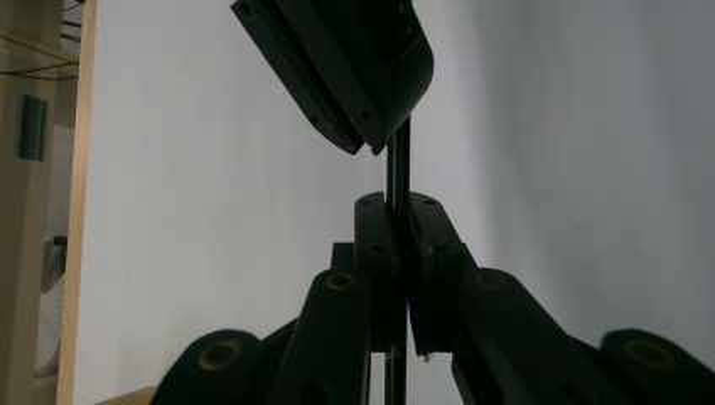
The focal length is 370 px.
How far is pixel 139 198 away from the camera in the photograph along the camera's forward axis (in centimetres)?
31.8

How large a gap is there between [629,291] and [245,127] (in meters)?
0.23

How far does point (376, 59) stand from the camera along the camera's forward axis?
0.07m

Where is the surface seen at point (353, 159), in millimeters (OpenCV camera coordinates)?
(-3, -23, 201)

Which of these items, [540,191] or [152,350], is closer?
[540,191]

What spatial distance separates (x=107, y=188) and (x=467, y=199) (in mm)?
349

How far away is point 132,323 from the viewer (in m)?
0.30

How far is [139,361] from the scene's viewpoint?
0.29 m

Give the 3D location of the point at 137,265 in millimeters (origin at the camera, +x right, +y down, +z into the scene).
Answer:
(-187, 54, 308)

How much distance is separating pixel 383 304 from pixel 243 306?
188mm

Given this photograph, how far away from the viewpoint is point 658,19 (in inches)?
5.28

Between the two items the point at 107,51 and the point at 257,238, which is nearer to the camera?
the point at 257,238

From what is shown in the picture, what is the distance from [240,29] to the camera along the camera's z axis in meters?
0.27

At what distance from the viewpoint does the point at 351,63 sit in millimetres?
68

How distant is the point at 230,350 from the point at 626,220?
14.2cm

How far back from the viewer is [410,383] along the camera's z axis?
0.17 meters

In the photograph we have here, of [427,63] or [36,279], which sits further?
[36,279]

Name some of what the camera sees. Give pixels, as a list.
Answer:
- rod (398,169)
